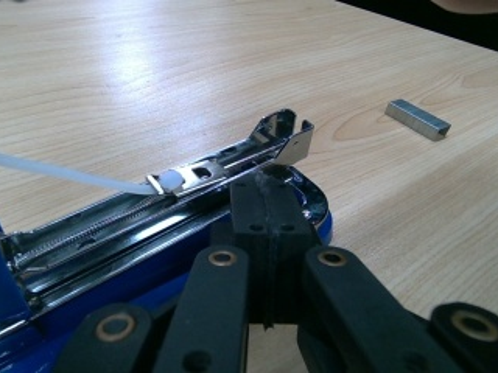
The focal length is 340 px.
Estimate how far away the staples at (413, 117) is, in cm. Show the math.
Actual size ~ 3.7 cm
Opposite edges: (388, 104), (446, 134)
Apparent size = sqrt((446 - 388)**2 + (134 - 104)**2) = 65 px
Distance from the camera = focal length * actual size / apparent size = 340 * 3.7 / 65 = 19.4 cm
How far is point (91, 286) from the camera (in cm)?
8.8
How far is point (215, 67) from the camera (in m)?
0.26
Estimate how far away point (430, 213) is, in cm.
15.0
